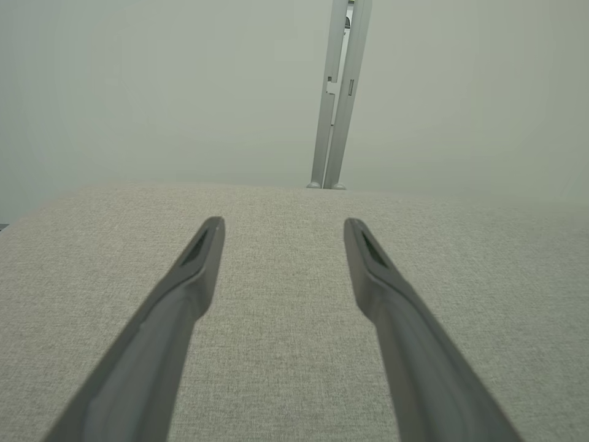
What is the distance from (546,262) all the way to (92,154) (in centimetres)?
90.9

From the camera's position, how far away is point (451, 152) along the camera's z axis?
2.588 ft

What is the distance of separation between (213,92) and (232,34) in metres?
0.129

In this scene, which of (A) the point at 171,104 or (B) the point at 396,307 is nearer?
(B) the point at 396,307

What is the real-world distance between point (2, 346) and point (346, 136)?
0.719m

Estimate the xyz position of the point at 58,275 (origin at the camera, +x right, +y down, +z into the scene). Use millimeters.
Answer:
(-225, 52, 267)

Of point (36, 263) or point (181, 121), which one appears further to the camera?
point (181, 121)

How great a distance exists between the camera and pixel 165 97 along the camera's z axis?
0.665m

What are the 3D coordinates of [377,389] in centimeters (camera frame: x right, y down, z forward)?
(5.7, 11.6, 21.0)

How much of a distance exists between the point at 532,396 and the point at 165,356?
266 millimetres

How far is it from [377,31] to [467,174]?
1.459ft

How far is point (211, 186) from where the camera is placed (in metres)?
0.455

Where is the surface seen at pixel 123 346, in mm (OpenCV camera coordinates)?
(-36, 27, 61)

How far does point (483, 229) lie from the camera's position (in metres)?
0.404

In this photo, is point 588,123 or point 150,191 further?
point 588,123

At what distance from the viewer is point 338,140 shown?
2.479 ft

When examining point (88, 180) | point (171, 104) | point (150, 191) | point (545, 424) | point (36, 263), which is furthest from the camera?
point (88, 180)

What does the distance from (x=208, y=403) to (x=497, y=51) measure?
0.858 m

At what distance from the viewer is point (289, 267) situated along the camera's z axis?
0.981 feet

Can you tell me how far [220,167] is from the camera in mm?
767

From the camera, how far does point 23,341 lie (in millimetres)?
209

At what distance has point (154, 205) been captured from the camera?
0.389 meters

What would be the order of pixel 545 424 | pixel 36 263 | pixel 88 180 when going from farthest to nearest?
pixel 88 180 > pixel 36 263 > pixel 545 424
